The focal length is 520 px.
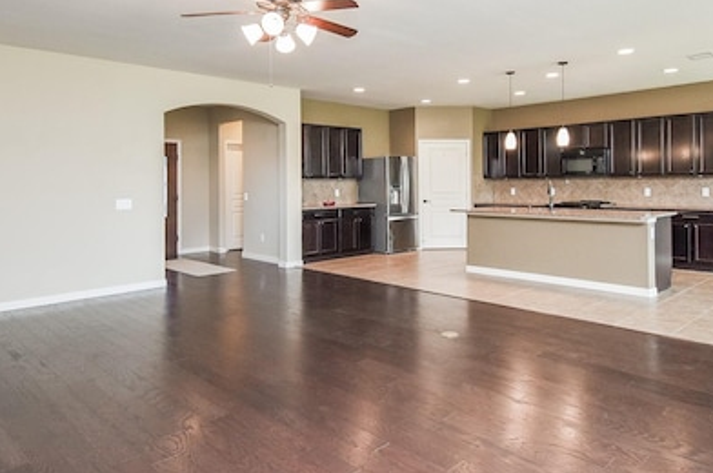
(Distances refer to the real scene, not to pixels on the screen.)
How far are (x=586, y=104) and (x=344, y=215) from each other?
15.2 feet

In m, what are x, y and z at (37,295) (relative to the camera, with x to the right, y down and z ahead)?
(-3.41, 0.61, 5.86)

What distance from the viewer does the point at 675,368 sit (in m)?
3.55

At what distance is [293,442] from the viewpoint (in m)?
2.73

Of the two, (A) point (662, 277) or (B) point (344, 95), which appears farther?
(B) point (344, 95)

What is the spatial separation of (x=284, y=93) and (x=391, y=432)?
606 centimetres

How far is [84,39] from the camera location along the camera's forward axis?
513cm

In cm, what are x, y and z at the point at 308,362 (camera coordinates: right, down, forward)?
(-34, 91, 390)

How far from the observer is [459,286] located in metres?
6.46

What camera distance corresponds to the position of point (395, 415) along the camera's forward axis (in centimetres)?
300

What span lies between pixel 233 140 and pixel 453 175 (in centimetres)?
427

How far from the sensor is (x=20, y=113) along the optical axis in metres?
5.60

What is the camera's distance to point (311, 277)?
7.35 m

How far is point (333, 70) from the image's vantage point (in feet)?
21.3

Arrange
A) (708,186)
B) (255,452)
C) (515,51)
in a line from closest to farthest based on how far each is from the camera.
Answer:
(255,452) → (515,51) → (708,186)

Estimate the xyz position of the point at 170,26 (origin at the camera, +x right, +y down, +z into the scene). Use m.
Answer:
(-1.68, -1.91, 4.65)

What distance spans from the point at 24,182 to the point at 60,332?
6.10ft

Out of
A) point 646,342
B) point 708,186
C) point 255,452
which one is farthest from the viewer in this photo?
point 708,186

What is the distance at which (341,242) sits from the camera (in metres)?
9.08

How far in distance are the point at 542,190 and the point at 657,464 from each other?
7.51 m

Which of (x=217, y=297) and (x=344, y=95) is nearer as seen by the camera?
(x=217, y=297)

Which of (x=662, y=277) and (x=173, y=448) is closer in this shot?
(x=173, y=448)

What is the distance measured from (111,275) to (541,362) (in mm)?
4992
